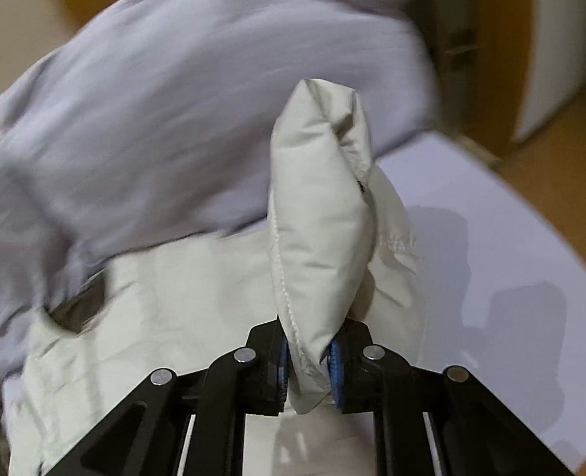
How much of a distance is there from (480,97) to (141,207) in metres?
1.395

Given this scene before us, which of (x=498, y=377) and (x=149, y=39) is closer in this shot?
(x=498, y=377)

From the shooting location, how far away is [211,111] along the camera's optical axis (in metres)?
0.319

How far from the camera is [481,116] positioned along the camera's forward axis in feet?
3.383

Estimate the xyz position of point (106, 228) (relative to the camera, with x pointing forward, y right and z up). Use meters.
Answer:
(0.377, -0.307, 0.014)

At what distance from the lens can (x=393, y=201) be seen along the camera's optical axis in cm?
13.5

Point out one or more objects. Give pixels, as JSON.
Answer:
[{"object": "wooden doorway", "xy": [499, 32]}]

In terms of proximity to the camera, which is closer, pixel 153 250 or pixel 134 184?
pixel 134 184

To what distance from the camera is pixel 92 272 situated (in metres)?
0.430

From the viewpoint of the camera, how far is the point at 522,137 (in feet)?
3.440

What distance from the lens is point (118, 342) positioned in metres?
0.333

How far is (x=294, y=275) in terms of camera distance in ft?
0.320

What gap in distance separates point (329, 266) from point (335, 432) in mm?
193

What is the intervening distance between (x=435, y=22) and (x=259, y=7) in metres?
1.083

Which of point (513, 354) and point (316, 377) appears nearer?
point (316, 377)

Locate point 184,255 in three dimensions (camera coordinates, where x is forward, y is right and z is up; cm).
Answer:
(38.3, -15.9, -2.6)

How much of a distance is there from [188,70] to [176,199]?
6.97 inches

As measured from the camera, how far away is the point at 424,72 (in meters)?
0.314
